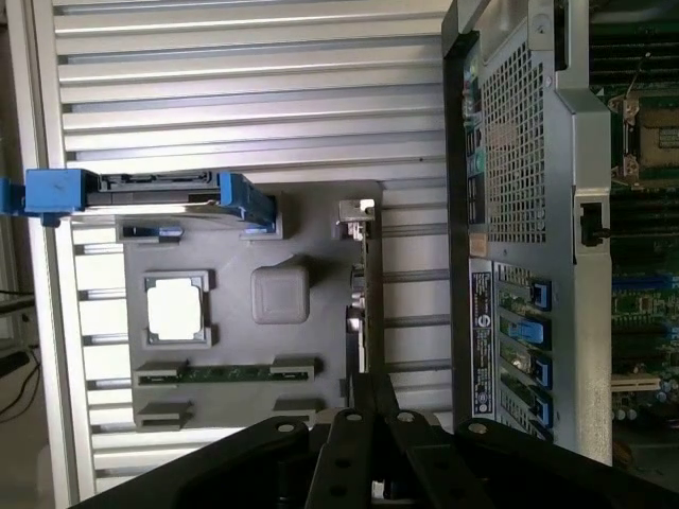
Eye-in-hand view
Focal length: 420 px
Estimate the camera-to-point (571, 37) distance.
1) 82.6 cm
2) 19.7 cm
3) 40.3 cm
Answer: 2) 19.7 cm
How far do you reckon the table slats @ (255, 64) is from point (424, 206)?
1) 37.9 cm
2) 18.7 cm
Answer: 2) 18.7 cm
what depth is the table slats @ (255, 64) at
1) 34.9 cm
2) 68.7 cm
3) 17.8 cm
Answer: 1) 34.9 cm
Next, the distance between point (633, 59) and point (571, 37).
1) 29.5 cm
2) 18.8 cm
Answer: 2) 18.8 cm
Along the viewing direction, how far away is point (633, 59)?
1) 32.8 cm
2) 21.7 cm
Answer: 1) 32.8 cm
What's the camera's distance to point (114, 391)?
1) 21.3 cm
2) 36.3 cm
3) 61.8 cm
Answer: 2) 36.3 cm
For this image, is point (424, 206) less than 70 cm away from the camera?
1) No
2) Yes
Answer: 2) Yes
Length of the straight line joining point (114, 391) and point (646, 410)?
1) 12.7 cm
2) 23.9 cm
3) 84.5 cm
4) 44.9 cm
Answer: 4) 44.9 cm
